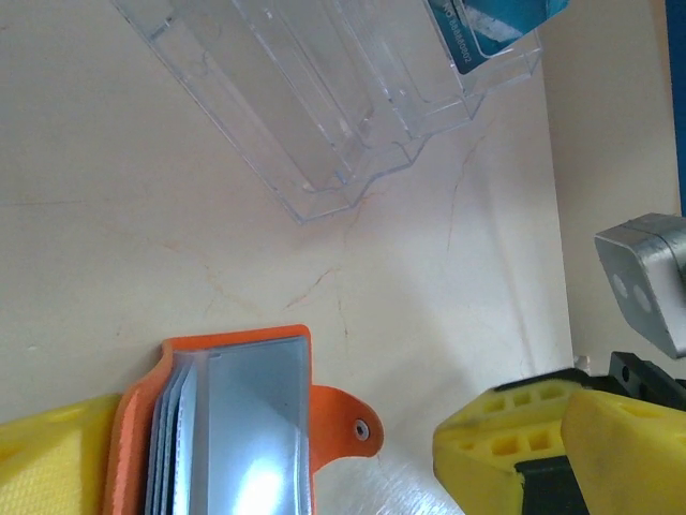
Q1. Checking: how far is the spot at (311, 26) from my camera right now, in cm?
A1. 21.3 cm

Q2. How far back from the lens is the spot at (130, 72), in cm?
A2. 14.8 cm

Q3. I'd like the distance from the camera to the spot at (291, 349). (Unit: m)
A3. 0.187 m

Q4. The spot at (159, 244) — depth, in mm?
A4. 153 mm

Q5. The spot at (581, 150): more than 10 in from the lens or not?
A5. yes

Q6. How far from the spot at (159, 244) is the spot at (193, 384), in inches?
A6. 2.0 in

